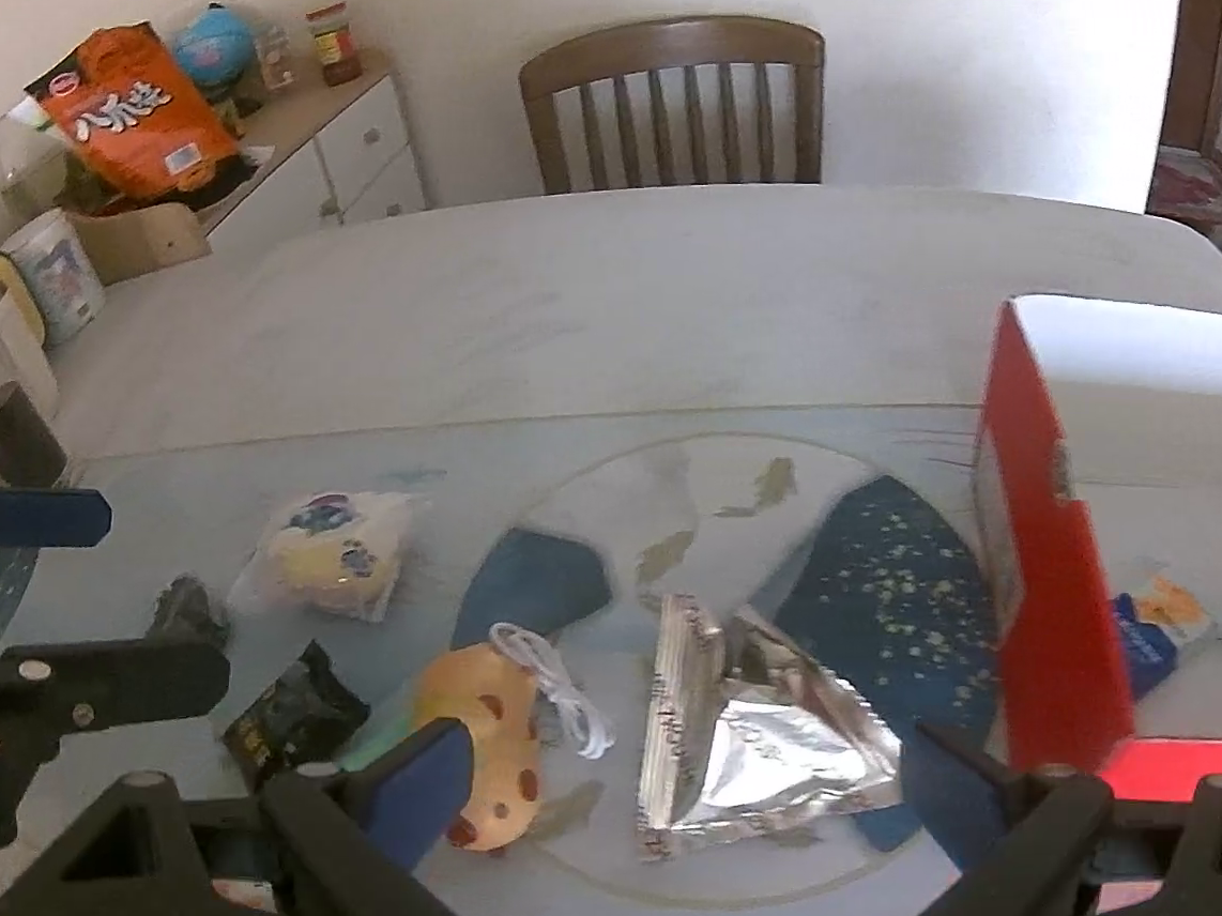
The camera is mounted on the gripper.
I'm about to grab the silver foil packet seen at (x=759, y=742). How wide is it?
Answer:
9.0 cm
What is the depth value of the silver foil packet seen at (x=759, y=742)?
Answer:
27.7 cm
